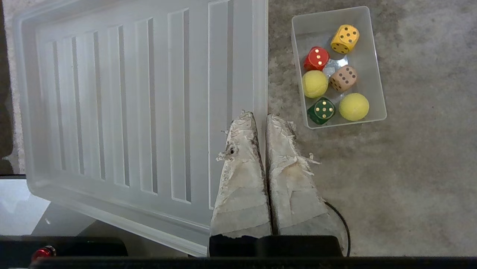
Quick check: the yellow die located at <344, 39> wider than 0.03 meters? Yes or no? yes
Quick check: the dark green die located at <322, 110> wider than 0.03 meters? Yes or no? yes
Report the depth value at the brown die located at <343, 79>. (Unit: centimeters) 56.9
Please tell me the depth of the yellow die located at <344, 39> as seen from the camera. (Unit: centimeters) 57.0
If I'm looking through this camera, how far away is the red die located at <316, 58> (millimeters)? 572
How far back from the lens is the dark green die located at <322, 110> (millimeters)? 566
